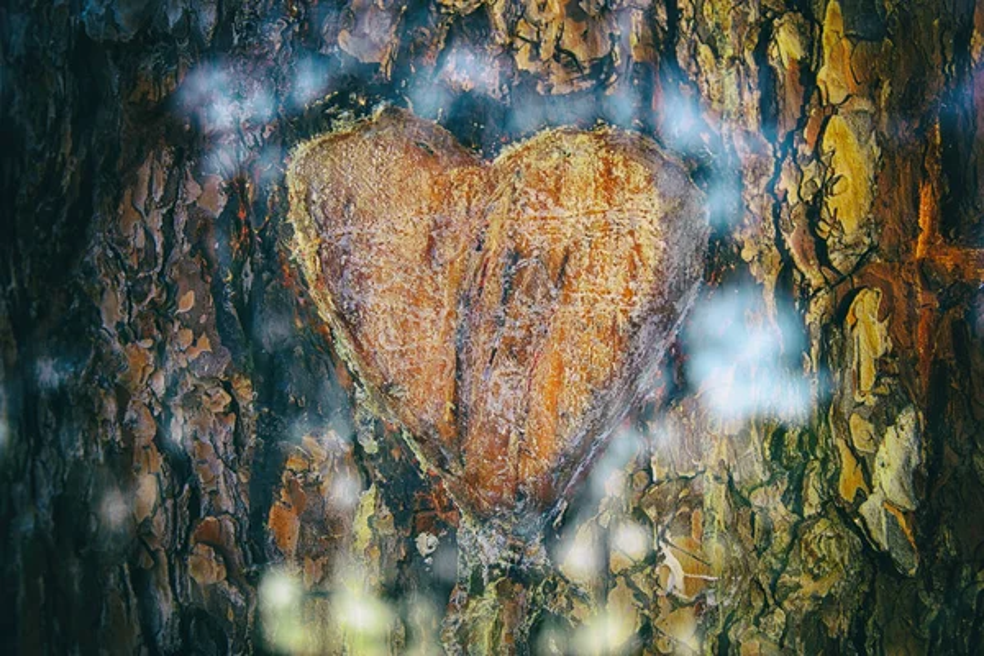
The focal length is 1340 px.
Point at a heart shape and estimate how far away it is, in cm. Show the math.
Pixel: (497, 291)
Opposite edges: (294, 153), (645, 389)
Span in the image = √((645 − 294)² + (389 − 153)²) = 423 px
Real span ≈ 14.7 cm
Depth = focal length × real span / span in the image = 1340 × 14.7 / 423 = 46.6 cm
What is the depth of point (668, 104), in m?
0.467
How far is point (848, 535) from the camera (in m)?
0.476
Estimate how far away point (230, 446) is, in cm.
46.6
